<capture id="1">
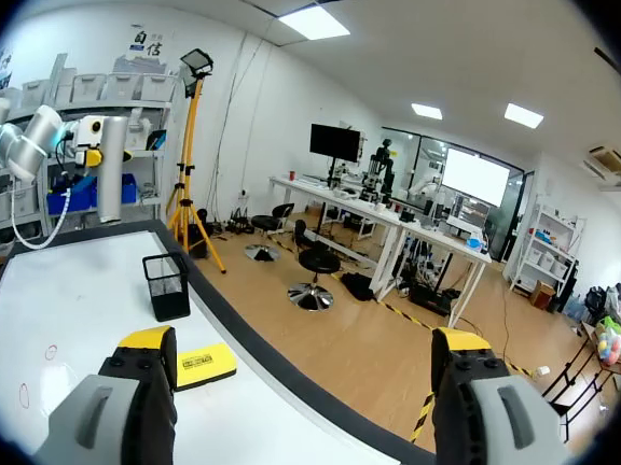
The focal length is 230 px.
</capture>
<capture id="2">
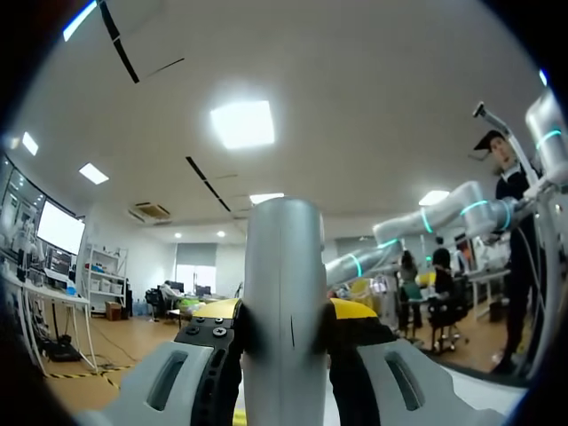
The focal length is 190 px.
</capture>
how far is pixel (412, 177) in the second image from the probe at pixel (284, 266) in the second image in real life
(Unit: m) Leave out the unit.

3.55

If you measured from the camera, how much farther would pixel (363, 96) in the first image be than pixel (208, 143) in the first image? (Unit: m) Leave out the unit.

1.75

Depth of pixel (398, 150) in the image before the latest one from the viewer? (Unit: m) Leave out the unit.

5.26

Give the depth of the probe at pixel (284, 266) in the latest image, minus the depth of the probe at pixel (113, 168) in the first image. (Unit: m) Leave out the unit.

-0.17

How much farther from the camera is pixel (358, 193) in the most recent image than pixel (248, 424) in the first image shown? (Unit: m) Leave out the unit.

3.08

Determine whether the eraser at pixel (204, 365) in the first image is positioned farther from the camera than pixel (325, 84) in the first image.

No

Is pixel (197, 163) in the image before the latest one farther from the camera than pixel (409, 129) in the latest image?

Yes

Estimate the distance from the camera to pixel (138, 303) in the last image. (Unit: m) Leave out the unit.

3.40

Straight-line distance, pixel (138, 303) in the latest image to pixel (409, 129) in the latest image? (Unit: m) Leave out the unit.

6.60

